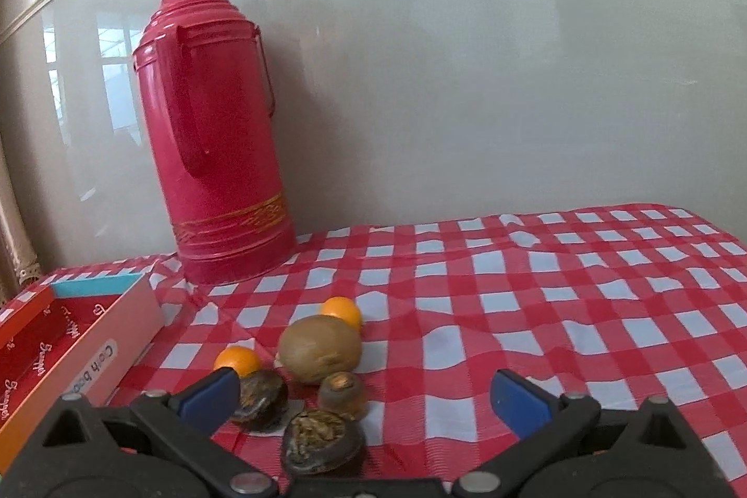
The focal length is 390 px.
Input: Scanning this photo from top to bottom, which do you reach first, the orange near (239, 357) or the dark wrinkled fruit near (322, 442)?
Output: the orange
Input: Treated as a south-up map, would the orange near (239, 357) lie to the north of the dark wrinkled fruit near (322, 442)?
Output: no
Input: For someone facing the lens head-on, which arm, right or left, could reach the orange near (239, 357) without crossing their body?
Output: right
